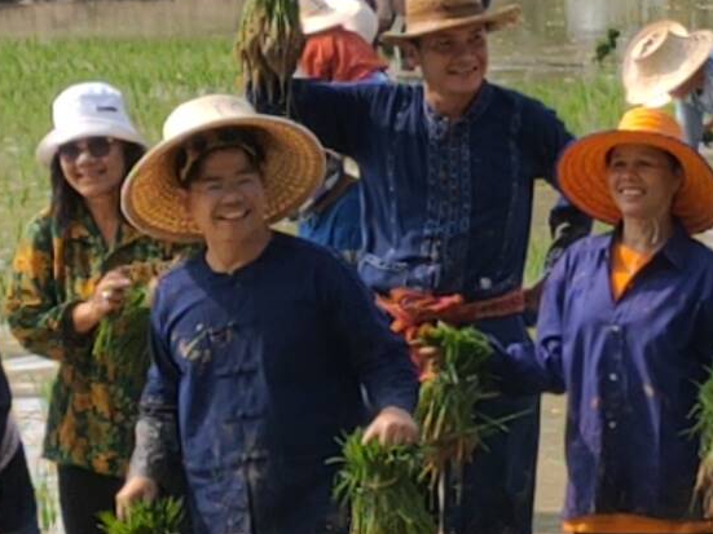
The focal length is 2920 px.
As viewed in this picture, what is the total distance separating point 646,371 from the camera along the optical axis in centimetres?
675

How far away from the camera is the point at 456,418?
21.6 feet

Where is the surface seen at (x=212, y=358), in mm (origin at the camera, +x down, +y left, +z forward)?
(206, 323, 6548)

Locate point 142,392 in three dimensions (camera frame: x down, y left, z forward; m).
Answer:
(0.31, 0.52, 7.08)

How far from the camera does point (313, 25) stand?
31.8ft

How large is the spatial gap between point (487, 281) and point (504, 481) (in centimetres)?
51

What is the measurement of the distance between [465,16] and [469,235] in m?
0.55

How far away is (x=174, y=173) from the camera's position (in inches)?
263

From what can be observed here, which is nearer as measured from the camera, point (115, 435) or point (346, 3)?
point (115, 435)

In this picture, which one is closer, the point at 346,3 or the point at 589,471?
the point at 589,471

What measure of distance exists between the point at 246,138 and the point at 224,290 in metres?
0.36

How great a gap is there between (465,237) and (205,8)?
25.3 m

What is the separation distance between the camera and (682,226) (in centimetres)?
692

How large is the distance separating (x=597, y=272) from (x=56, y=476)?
2.91 metres

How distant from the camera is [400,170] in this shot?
7.33m

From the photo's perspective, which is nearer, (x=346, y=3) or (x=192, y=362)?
(x=192, y=362)

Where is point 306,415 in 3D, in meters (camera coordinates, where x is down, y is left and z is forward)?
(0.33, 0.11, 6.52)

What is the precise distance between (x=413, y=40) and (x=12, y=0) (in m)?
26.6

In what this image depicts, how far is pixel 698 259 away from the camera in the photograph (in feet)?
22.4

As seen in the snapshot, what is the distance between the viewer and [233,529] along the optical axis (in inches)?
259

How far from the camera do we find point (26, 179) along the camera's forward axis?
51.8 feet
